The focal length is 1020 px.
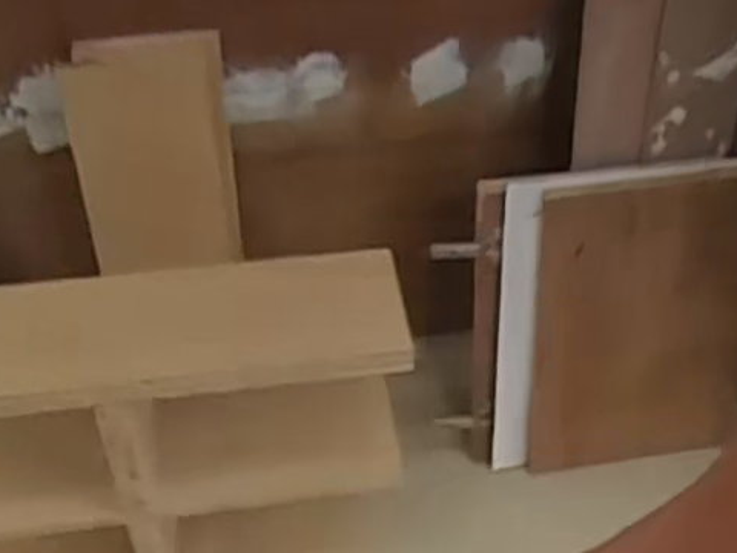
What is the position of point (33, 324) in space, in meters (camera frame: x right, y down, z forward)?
(-0.402, 0.058, 1.223)

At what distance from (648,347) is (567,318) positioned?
0.515 feet

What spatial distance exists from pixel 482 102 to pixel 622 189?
0.26m

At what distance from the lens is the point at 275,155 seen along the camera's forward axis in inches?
61.92

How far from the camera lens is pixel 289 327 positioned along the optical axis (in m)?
1.18

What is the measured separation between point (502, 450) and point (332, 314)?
0.65 meters

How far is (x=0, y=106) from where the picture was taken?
4.645ft

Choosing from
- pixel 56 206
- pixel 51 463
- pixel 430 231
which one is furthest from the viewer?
pixel 430 231

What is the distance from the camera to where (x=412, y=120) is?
1573 mm

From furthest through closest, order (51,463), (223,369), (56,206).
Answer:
(56,206), (51,463), (223,369)

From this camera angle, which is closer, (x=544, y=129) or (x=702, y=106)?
(x=702, y=106)

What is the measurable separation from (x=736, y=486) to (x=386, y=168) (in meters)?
1.24

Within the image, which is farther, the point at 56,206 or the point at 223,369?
the point at 56,206

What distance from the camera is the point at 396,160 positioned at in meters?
1.63

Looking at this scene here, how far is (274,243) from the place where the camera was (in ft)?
5.65

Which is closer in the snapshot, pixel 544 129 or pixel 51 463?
pixel 51 463

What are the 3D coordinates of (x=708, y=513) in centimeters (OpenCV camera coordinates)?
(14.9, 10.4, 44.4)

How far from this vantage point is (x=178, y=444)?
1.34m

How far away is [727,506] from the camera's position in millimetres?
442

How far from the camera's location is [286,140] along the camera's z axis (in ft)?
5.10

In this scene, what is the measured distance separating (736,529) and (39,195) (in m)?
1.28

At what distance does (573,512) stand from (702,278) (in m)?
0.42

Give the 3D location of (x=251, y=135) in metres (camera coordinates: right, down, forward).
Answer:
(-0.176, -0.211, 1.526)
